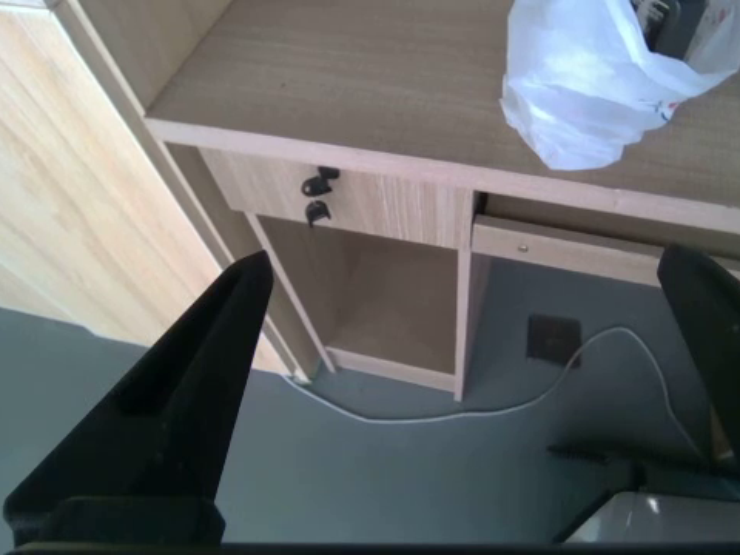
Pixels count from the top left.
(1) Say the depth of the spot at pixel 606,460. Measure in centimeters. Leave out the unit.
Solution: 95.8
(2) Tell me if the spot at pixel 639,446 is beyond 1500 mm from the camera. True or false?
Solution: False.
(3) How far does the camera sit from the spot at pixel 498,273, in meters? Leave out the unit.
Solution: 1.217
